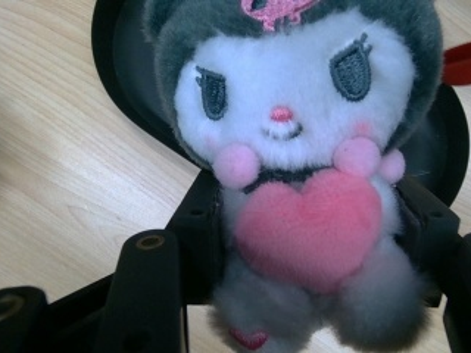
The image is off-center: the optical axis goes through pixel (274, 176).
Q1. In cm, what is the displacement from the camera's optical center to the small plush doll? Use the axes x right, y down, z forward.
A1. (0.5, -2.2, 7.1)

Q2. Estimate the camera-relative 3D coordinates of the pink heart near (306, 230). Units: cm. Axes: x right, y down, z forward.
A2. (0.7, 1.2, 7.2)

